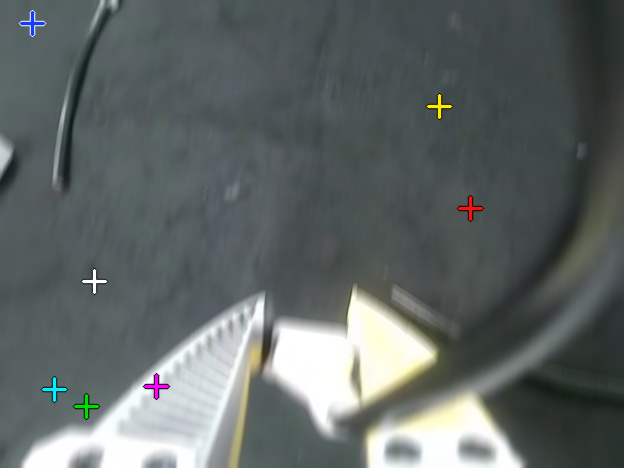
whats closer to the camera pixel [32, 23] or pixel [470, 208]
pixel [470, 208]
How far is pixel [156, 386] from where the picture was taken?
approx. 3.5 inches
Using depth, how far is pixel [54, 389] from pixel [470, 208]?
approx. 7.7 inches
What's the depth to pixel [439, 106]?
approx. 8.7 inches
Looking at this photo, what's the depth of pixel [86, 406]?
approx. 7.3 inches
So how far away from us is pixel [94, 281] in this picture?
approx. 8.0 inches
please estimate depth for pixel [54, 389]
approx. 7.4 inches
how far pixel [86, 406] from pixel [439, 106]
approx. 8.3 inches
